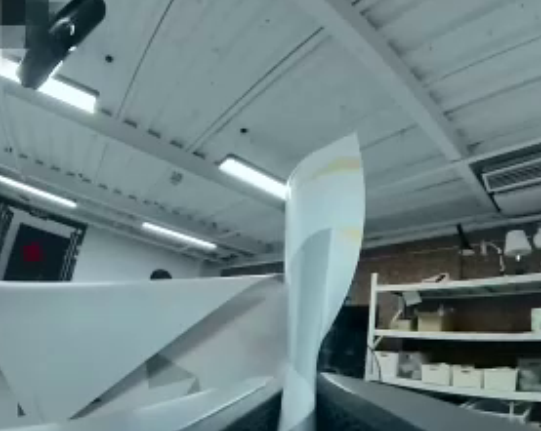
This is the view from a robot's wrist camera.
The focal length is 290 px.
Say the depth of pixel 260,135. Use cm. I'd estimate 262.2 centimetres.
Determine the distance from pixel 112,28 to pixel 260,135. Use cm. roughly 144.4 centimetres
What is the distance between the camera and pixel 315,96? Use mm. I'd estimate 2136 millimetres.
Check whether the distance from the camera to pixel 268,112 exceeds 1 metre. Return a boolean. True
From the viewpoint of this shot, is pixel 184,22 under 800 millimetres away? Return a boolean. False
